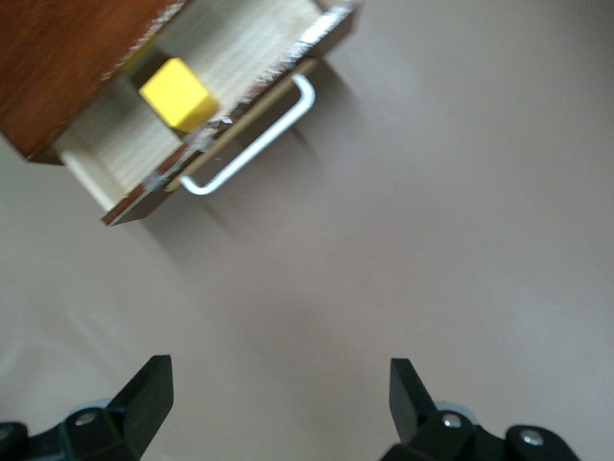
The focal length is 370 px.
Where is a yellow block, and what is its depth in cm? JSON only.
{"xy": [176, 93], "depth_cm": 36.6}
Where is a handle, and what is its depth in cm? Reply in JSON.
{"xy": [305, 101], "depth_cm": 38.0}
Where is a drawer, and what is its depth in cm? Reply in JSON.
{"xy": [246, 48], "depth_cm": 40.3}
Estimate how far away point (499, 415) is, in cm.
55.5
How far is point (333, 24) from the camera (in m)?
0.336
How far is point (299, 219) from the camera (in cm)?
54.4
